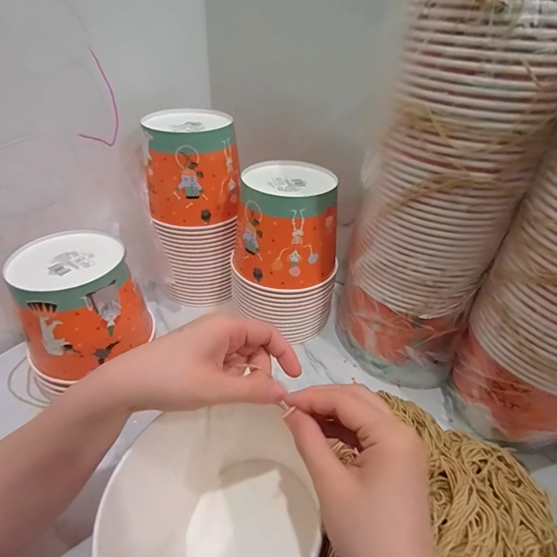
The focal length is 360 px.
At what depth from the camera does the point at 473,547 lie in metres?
0.278

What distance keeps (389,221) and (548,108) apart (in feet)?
0.533

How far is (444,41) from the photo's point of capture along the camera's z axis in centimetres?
29.0

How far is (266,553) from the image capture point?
13.18 inches

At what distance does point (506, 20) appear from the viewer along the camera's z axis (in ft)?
0.861

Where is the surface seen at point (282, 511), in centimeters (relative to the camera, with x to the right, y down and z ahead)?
(0.4, 22.7, 35.3)

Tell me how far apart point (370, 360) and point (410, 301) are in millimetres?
125

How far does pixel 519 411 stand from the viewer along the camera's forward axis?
39.8 cm

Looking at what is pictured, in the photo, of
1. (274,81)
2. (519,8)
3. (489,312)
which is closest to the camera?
(519,8)

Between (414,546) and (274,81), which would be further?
(274,81)

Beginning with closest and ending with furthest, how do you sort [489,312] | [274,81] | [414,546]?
[414,546] → [489,312] → [274,81]

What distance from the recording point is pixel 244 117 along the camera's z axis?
0.677 meters

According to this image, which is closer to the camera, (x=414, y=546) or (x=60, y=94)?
(x=414, y=546)

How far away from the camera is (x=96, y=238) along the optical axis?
477 millimetres

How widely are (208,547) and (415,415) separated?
24.0 centimetres

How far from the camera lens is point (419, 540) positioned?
0.196m

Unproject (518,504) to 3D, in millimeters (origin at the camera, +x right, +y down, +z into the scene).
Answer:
(210, 197, 316)

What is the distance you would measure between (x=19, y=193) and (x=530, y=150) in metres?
0.594

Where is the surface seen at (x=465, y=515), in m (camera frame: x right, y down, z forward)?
(0.150, 0.190, 0.291)

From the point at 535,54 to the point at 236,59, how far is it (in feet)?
1.566

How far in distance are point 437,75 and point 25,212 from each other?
1.732ft

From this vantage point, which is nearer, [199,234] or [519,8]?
[519,8]

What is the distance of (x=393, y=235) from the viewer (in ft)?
1.337
